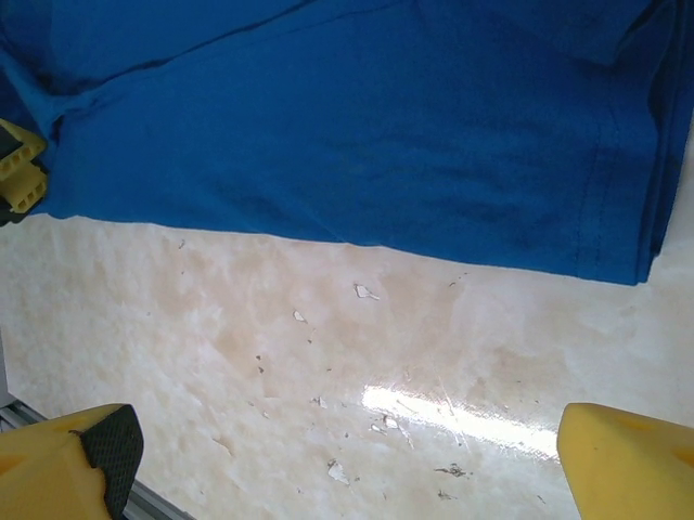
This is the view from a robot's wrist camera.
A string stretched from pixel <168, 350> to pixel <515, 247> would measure 0.294 metres.
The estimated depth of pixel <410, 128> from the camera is 0.201 metres.
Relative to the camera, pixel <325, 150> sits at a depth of 0.230 metres.
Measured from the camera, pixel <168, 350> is 0.357 metres away.
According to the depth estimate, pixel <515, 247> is 0.179 metres from the camera.
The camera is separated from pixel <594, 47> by 0.154 metres.
